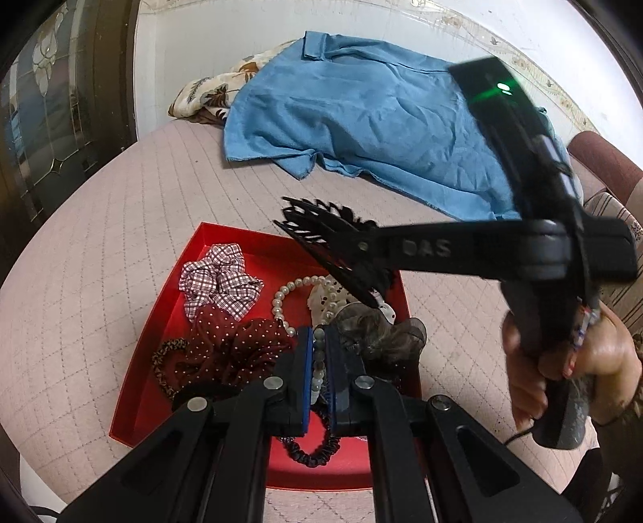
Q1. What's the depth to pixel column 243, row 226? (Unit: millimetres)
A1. 320 millimetres

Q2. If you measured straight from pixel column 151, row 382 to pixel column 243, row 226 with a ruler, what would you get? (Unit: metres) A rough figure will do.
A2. 0.23 metres

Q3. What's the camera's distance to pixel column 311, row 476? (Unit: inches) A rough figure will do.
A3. 6 inches

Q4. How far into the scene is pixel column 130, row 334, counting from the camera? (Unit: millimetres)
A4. 183 millimetres

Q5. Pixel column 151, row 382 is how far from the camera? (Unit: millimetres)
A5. 157 millimetres

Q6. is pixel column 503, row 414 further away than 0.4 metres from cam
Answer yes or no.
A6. no

